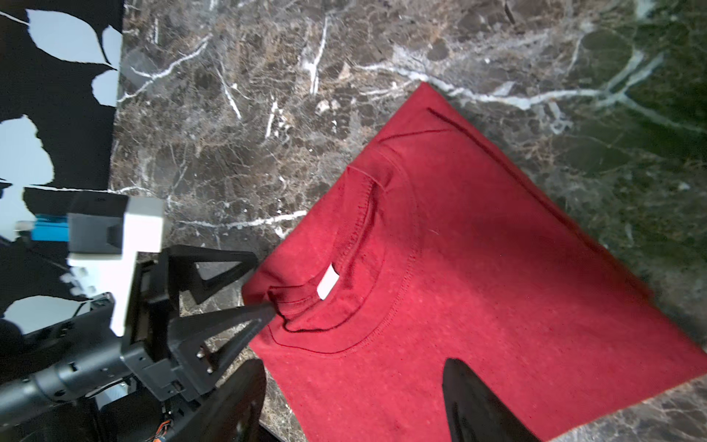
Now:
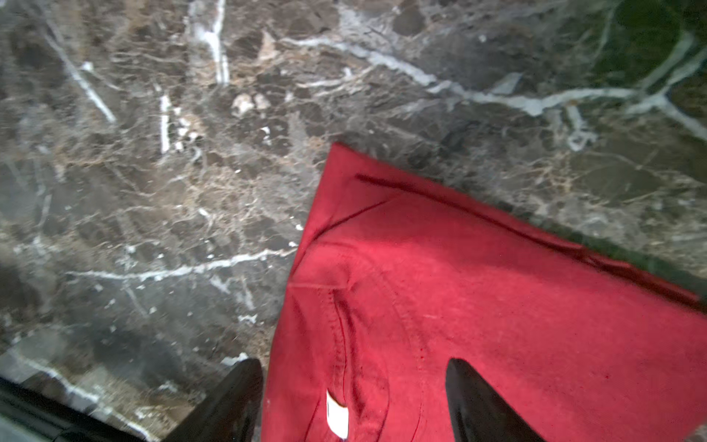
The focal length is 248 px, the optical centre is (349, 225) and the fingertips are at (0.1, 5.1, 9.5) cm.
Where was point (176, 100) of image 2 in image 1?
[281, 105]
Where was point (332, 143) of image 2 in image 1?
[377, 130]
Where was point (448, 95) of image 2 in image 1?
[461, 97]
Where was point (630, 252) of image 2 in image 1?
[608, 215]
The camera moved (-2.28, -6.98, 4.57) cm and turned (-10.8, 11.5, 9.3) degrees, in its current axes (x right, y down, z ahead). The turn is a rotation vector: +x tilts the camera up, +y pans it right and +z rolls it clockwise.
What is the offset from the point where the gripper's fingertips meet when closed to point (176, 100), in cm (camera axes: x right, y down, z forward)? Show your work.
Same point in image 1: (281, 105)
Lens distortion: small, but non-square pixels can throw off triangulation
Estimated depth ≈ 17.8 cm
Right of the camera ≈ -12.5 cm
Down from the camera ≈ -8.4 cm
From the fingertips = (right, down, depth) − fingertips = (-12.5, -8.4, 17.8) − (0.1, 5.1, 9.5) = (-12.6, -13.5, 8.3) cm
Between the fingers? no
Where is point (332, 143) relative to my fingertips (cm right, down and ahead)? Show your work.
Same point in image 1: (377, 130)
Lens distortion: small
Without the rotation = (377, 130) rotated by (10.8, -11.5, -9.3) degrees = (306, 72)
Shift in y = 72 − 143 = -71 px
Pixels from centre = 72 − 225 = -153 px
Depth = (focal length × move down − pixels from centre × move ahead) ÷ shift = (248 × (-6.98) − (-153) × 4.57) ÷ (-71) = (-1731.04 − (-699.21)) ÷ (-71) = -1031.83 ÷ (-71) = 14.5 cm
Right of the camera ≈ -1.0 cm
Down from the camera ≈ -4.5 cm
From the fingertips = (right, down, depth) − fingertips = (-1.0, -4.5, 14.5) − (0.1, 5.1, 9.5) = (-1.1, -9.6, 5.0) cm
Between the fingers? no
